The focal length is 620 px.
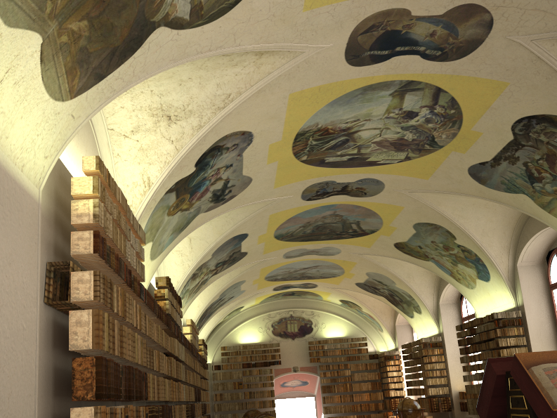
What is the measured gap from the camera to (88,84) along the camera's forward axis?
7239mm

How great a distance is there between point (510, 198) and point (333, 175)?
460 centimetres

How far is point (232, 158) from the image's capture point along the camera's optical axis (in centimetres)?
1338

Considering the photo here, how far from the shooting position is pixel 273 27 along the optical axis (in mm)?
9409

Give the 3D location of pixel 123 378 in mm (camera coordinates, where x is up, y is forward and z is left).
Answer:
(-2312, 8343, 2121)

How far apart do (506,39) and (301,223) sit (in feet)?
37.4

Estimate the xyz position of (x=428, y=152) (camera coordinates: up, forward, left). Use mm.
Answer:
(1379, 15601, -3704)

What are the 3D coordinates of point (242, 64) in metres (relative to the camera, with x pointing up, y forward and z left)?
(2.37, 10.38, 0.59)

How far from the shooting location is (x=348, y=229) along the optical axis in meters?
22.6

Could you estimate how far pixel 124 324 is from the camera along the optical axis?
9.47 meters

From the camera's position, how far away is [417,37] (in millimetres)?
10885

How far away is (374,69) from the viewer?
1175 cm

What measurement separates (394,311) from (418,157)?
20.2 meters

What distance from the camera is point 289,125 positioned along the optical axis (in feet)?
43.3

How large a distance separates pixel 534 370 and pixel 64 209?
6093 mm

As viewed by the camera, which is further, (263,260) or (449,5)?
(263,260)

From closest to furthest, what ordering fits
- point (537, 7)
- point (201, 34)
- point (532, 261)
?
point (201, 34) → point (537, 7) → point (532, 261)

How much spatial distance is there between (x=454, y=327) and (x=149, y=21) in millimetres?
22905

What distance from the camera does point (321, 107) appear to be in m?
12.8

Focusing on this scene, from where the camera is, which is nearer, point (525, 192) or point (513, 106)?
point (513, 106)

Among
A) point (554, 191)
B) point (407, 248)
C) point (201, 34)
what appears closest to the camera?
point (201, 34)

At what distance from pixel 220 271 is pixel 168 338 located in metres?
8.72

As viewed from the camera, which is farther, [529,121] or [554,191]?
[554,191]
